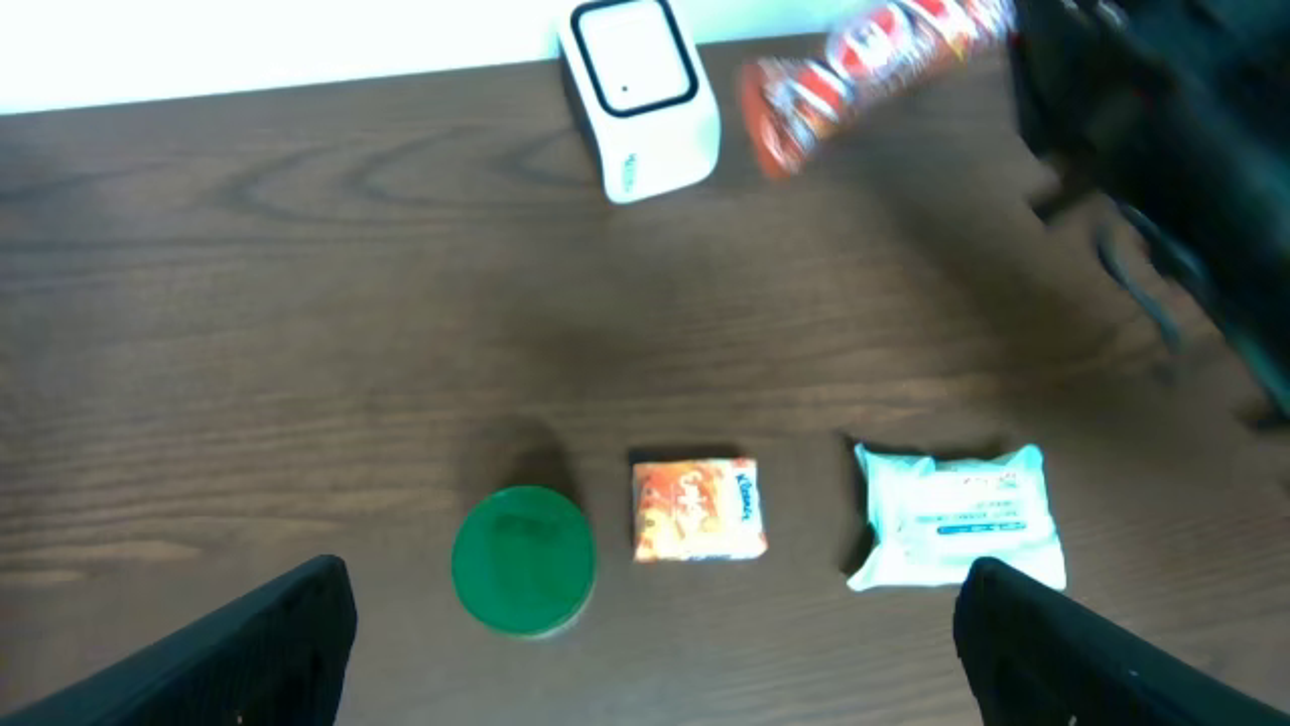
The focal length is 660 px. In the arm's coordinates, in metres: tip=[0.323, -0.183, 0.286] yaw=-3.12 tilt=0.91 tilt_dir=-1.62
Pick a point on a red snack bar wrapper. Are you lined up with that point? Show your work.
Red snack bar wrapper: at (908, 39)
Spot straight below the gripper: (598, 655)
Offset right in the image ~ 0.113 m
Offset up in the image ~ 0.227 m
Image right, in the arm's axes = (cos(yaw), sin(yaw)) = (cos(-3.12), sin(-3.12)) = (-1.000, -0.022)
Image up, in the arm's axes = (-sin(yaw), cos(yaw)) = (0.022, -1.000)
Move = offset right * image right + offset up * image up = 0.113 * (-1.000, -0.022) + 0.227 * (0.022, -1.000) = (-0.108, -0.229) m
New position = tip + move = (0.323, -0.183) + (-0.108, -0.229) = (0.215, -0.412) m
Length of the move = sqrt((-0.108)**2 + (-0.229)**2) = 0.253 m
Lined up (within 0.02 m)? 0.253 >= 0.02, so no
